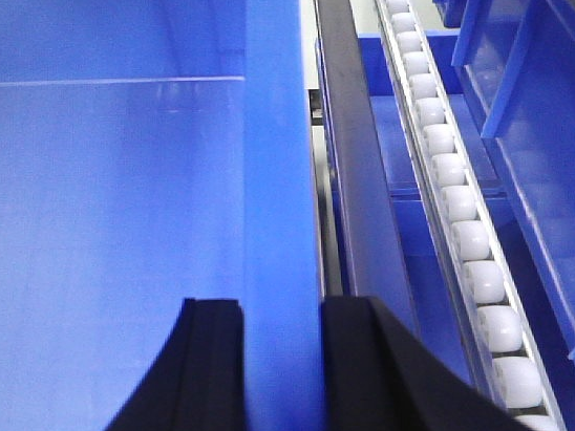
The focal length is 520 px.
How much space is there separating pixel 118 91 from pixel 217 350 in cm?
24.6

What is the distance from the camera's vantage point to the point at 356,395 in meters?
0.083

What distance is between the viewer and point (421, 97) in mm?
508

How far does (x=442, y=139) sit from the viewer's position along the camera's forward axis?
0.463 metres

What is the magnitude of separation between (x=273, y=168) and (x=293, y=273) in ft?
0.071

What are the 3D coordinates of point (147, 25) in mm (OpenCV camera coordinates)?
(-81, -110, 295)

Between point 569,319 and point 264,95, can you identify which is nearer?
point 264,95

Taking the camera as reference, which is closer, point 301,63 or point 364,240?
point 301,63

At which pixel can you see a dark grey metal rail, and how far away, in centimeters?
(355,166), 37.4 centimeters

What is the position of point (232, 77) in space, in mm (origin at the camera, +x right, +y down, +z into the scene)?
(-39, -100, 367)

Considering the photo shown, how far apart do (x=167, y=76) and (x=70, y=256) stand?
119mm

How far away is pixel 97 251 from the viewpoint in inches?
10.31

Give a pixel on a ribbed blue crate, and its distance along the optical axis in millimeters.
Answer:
(545, 114), 368 millimeters

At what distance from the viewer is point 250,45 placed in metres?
0.152

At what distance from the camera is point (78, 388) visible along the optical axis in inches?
9.87

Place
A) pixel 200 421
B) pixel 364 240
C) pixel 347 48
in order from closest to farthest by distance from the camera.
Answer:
pixel 200 421 → pixel 364 240 → pixel 347 48

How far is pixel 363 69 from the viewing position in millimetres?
415

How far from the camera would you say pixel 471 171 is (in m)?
0.439

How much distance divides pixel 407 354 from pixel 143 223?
8.25 inches
